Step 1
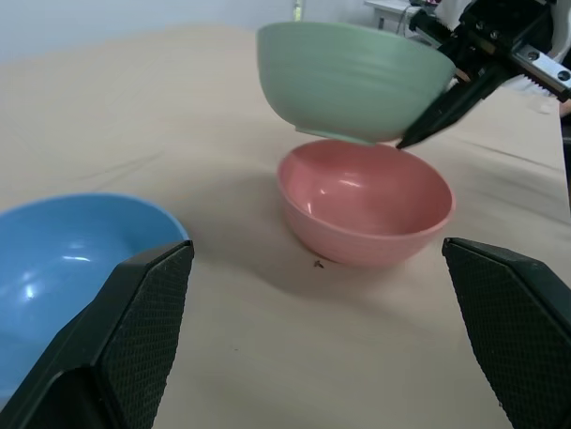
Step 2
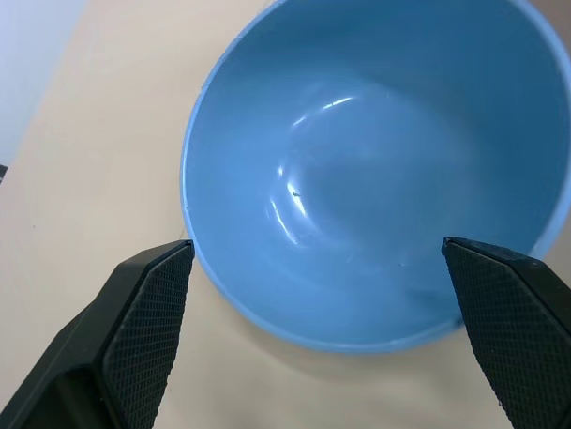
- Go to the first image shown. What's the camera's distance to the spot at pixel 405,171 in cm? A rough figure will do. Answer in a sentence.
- Along the camera's viewing axis, the spot at pixel 405,171 is 31 cm out.
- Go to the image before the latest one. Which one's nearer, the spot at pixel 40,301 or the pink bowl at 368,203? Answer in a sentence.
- The nearer to the camera, of the spot at pixel 40,301 and the pink bowl at 368,203, is the spot at pixel 40,301.
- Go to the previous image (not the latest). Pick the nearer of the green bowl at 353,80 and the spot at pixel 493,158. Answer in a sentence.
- Comparing how far the green bowl at 353,80 and the spot at pixel 493,158 are from the camera, the nearer is the green bowl at 353,80.
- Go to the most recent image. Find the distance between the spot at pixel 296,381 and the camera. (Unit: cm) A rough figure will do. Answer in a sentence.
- From where the picture was taken, the spot at pixel 296,381 is about 18 cm away.
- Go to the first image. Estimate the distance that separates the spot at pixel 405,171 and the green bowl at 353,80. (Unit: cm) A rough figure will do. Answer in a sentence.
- Going straight from the spot at pixel 405,171 to the green bowl at 353,80 covers 13 cm.
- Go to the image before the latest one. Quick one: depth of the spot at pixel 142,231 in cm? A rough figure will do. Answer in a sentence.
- The distance between the lens and the spot at pixel 142,231 is 25 cm.
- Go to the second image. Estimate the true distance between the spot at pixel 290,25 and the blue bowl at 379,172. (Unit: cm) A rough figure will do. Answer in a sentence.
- The direct distance between the spot at pixel 290,25 and the blue bowl at 379,172 works out to 8 cm.
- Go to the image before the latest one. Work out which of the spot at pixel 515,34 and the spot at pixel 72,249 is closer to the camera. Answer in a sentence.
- Comparing the spot at pixel 515,34 and the spot at pixel 72,249, the smaller distance from the camera belongs to the spot at pixel 515,34.
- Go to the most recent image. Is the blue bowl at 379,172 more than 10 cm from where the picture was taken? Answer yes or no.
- Yes
